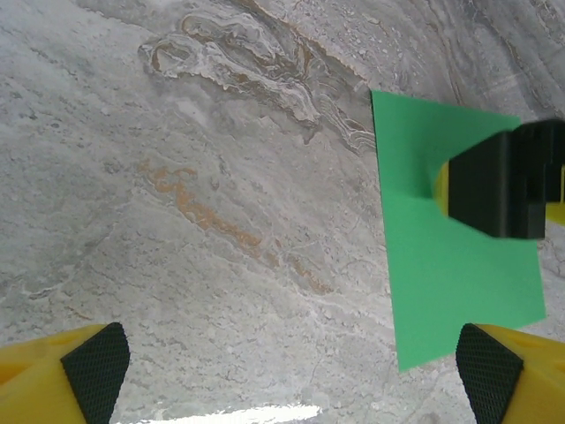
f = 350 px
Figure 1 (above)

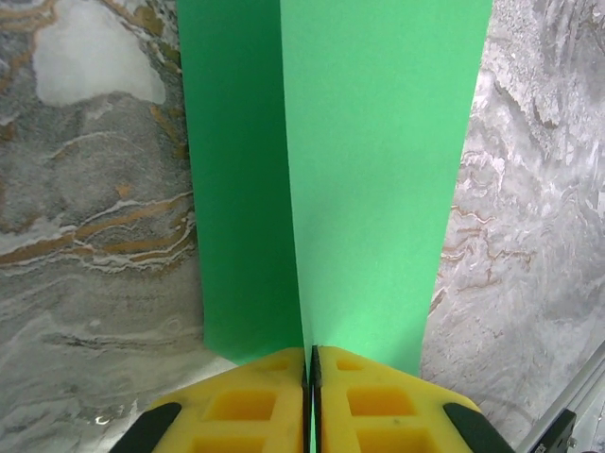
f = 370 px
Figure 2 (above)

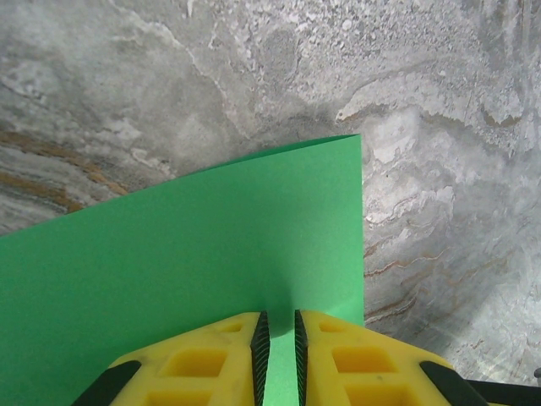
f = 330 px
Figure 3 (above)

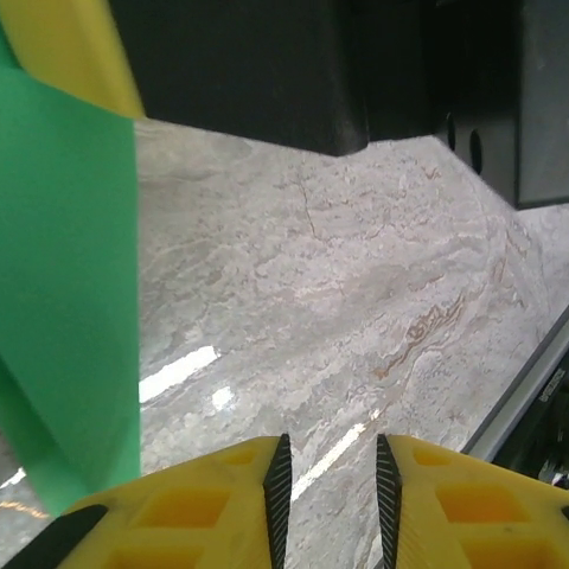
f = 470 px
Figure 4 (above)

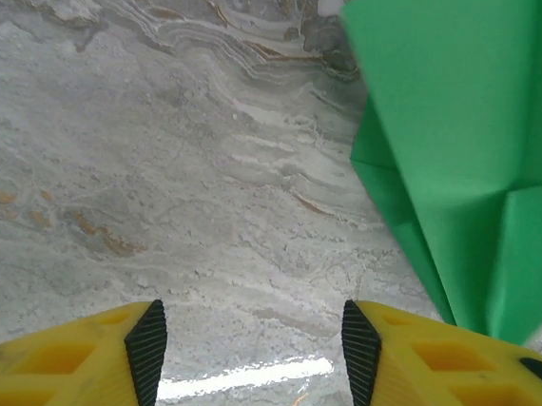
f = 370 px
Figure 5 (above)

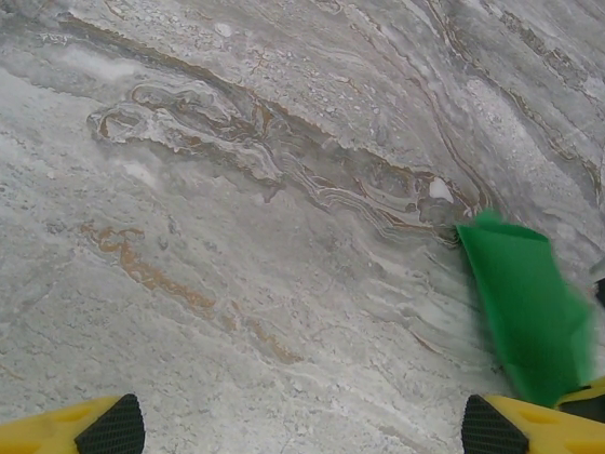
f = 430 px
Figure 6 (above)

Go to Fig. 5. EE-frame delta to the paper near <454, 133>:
86mm to the right, then 21mm up, then 86mm forward
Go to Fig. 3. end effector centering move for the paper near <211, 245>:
16mm to the left, then 28mm up
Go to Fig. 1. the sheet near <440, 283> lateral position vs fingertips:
110mm to the right
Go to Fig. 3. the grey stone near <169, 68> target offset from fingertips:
22mm to the left, then 68mm up, then 2mm forward
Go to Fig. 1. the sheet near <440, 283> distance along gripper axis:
138mm
